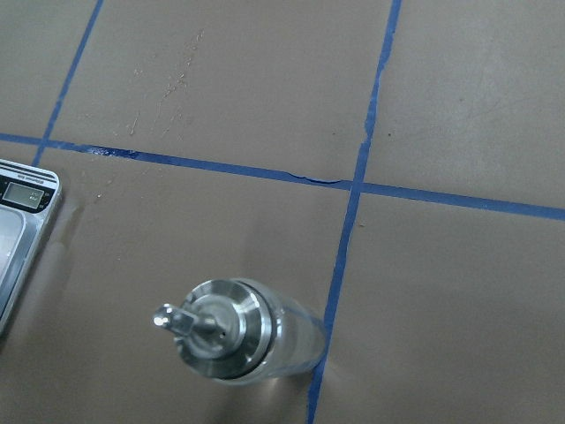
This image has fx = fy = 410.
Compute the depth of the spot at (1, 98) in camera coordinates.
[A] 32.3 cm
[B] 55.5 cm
B
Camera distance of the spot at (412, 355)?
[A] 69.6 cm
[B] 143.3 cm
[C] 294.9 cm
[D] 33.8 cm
D
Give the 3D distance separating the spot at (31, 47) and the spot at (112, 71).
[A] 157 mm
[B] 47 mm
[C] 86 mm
A
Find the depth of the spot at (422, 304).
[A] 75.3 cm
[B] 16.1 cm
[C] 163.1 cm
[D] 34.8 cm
D
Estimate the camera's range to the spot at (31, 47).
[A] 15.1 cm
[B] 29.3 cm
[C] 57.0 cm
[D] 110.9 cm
C
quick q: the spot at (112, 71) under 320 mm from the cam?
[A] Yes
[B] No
B
